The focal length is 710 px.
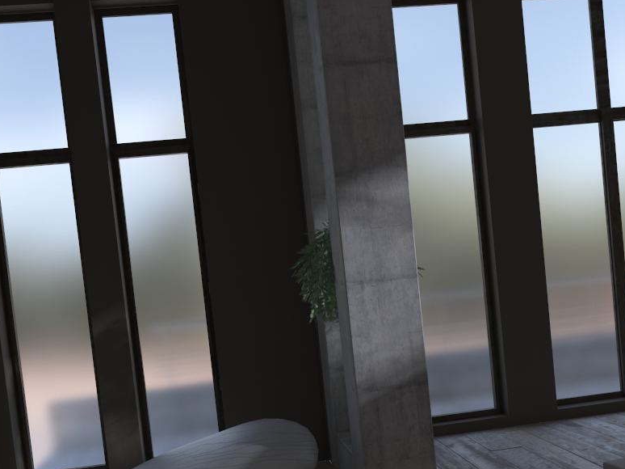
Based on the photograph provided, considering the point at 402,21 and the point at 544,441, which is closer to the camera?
the point at 544,441

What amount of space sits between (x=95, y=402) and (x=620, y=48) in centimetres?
626

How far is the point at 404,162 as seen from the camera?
483 cm

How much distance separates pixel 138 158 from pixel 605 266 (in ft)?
15.7

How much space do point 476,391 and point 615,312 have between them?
5.49 ft

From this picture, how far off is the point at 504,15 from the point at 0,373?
18.8 ft

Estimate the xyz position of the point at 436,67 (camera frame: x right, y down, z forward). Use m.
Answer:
(1.22, -1.63, 7.23)

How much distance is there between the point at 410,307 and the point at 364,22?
1909mm

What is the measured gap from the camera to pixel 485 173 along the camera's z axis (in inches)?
278

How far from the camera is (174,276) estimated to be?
6.53m

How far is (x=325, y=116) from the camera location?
16.1ft

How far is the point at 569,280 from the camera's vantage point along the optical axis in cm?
727

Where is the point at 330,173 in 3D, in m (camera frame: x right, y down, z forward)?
(0.12, -0.41, 4.88)

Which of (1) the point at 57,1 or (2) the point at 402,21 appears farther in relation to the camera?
(2) the point at 402,21

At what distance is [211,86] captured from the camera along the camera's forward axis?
251 inches

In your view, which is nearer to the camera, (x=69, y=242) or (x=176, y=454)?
(x=176, y=454)

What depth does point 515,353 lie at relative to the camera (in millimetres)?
6931

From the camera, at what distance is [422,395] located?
186 inches

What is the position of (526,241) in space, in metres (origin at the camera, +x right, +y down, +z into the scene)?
(2.10, 0.07, 7.02)

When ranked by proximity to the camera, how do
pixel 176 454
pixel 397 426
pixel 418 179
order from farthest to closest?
1. pixel 418 179
2. pixel 176 454
3. pixel 397 426

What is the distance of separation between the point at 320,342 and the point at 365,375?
1.50 metres

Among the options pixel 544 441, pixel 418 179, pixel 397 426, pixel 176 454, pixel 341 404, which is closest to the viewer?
pixel 397 426

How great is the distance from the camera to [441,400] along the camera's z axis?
23.0ft
